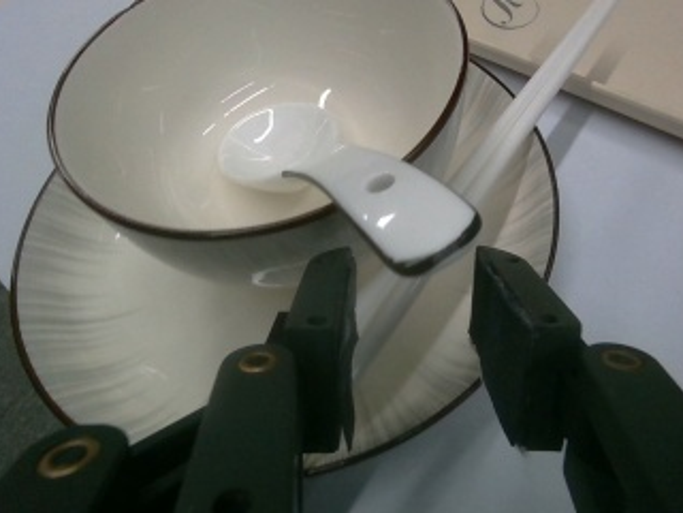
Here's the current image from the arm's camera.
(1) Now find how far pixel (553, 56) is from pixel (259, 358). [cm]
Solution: Straight-line distance, pixel (259, 358) to pixel (553, 56): 15.6 cm.
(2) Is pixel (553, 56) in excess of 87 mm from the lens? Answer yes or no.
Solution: Yes
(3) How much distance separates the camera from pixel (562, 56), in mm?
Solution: The distance from the camera to pixel (562, 56) is 163 mm.
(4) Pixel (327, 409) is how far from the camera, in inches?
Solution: From where the picture was taken, pixel (327, 409) is about 2.9 in away.
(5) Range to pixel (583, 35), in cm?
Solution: Pixel (583, 35) lies at roughly 16.8 cm from the camera.
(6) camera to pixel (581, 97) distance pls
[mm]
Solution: From the viewpoint of this photo, pixel (581, 97) is 199 mm away.
